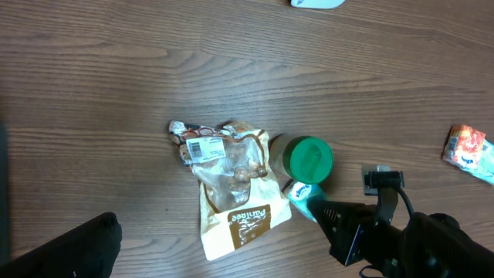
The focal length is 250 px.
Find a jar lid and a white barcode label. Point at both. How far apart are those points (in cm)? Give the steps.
Jar lid: at (307, 154), depth ≈ 34.1 cm
White barcode label: at (204, 147), depth ≈ 34.6 cm
Offset across the image ≈ 14.0 cm
Depth offset = 34.6 - 34.1 = 0.5 cm
Distance = √(offset across the image² + depth offset²) = √(14.0² + 0.5²) = 14.0 cm
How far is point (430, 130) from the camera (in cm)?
49.4
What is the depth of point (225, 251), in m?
0.391
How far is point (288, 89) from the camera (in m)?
0.413
